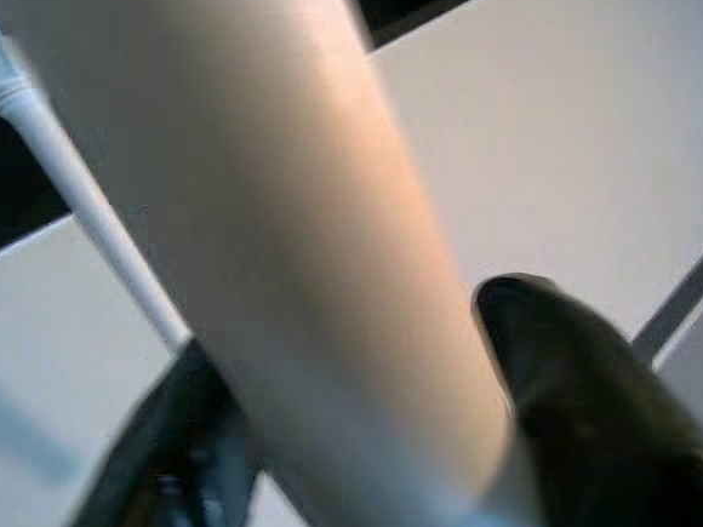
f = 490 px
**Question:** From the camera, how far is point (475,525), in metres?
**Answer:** In this image, the depth of point (475,525) is roughly 0.063 m.

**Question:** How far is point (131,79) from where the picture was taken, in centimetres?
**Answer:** The z-distance from the camera to point (131,79) is 5.4 cm.

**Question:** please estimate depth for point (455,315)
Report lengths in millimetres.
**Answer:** The z-distance from the camera to point (455,315) is 59 mm.

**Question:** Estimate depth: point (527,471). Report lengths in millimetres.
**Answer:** Point (527,471) appears at a camera distance of 65 mm.

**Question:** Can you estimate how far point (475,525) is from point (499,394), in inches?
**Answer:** The distance from point (499,394) to point (475,525) is 0.7 in.

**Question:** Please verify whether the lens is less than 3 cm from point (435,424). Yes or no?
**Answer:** no

